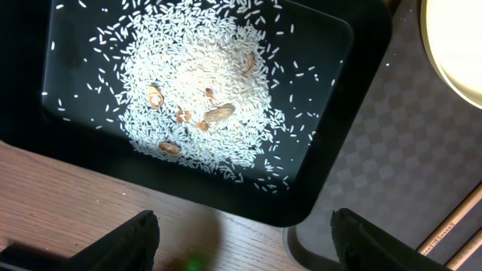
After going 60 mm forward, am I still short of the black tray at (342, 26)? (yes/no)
yes
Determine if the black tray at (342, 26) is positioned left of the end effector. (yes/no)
no
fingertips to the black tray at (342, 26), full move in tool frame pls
right: 82 mm, up: 65 mm, forward: 147 mm
